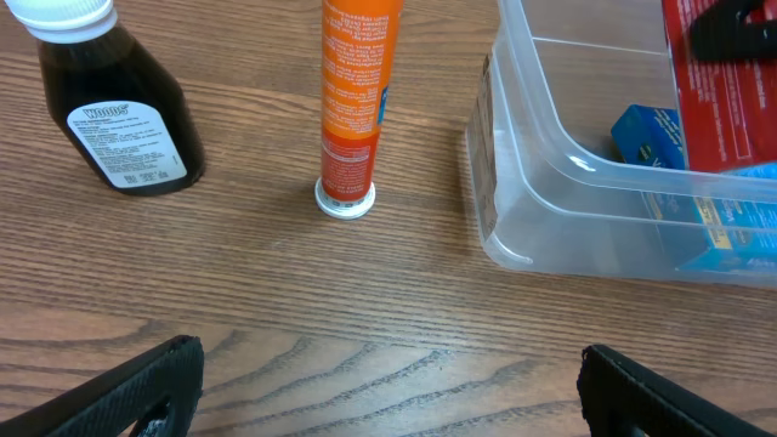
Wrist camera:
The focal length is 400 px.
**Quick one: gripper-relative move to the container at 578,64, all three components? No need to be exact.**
Right: 16 cm, up: 4 cm and forward: 29 cm

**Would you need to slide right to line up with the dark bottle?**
No

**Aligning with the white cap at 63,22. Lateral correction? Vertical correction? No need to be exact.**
Left: 11 cm and up: 7 cm

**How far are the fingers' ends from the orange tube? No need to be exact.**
10 cm

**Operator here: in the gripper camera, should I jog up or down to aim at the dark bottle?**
Up

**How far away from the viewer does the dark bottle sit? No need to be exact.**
16 cm

